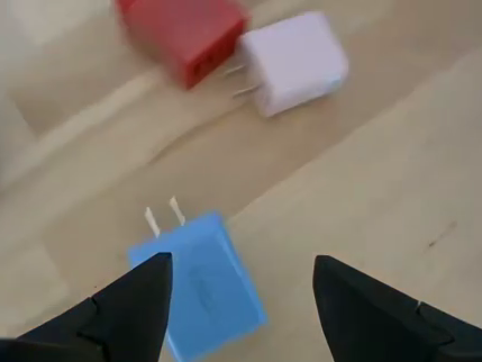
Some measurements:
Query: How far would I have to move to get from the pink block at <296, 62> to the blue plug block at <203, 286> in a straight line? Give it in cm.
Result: Just about 11.9 cm.
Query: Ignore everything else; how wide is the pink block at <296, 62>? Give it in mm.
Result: Looks like 49 mm.
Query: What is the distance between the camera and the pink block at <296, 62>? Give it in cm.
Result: Roughly 18.3 cm.
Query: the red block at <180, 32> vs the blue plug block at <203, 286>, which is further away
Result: The red block sits farther back.
